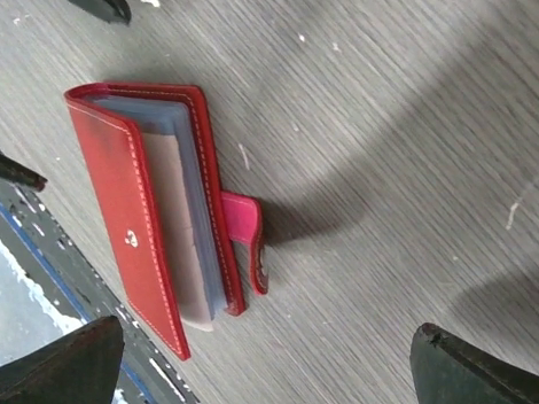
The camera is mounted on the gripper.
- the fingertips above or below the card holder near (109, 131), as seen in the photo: below
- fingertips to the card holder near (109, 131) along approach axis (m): 0.071
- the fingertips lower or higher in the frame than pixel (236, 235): lower
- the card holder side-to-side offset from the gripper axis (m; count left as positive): +0.056
